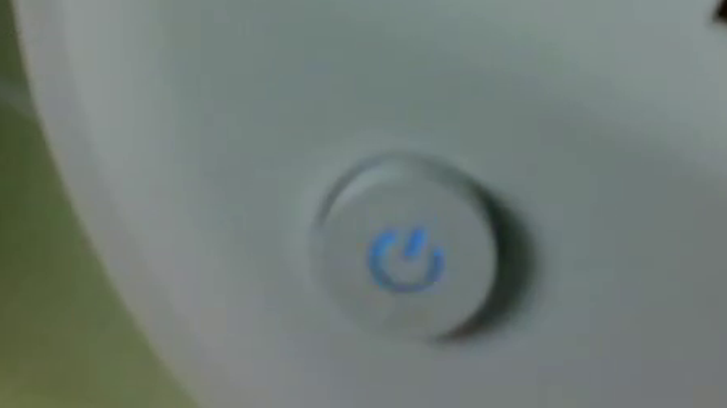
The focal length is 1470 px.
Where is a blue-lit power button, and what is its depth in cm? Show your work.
Location: (403, 235)
Endpoints: (318, 226), (495, 270)
Apparent size = √((495 − 318)² + (270 − 226)²) = 182 px
Physical size ≈ 1.5 cm
Depth = focal length × physical size ÷ apparent size = 1470 × 1.5 ÷ 182 = 12.1 cm
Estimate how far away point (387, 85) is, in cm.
11.8
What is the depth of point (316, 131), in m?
0.120
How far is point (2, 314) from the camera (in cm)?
16.3
